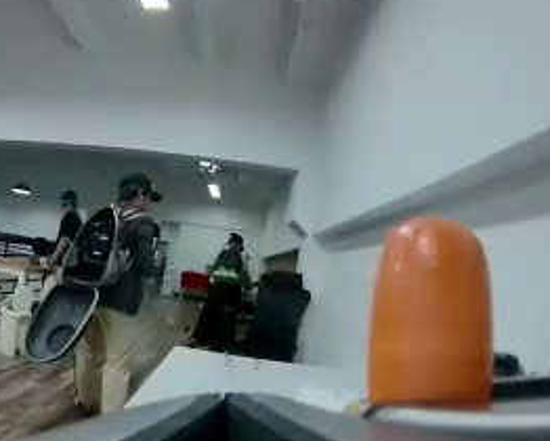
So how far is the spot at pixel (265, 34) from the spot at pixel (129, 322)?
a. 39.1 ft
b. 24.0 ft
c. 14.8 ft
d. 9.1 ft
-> d
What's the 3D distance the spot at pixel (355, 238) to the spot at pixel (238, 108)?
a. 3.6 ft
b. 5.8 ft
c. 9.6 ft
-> b
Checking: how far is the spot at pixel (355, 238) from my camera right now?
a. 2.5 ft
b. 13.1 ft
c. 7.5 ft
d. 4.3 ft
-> c
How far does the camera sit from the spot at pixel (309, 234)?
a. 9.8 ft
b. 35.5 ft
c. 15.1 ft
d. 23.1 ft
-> a
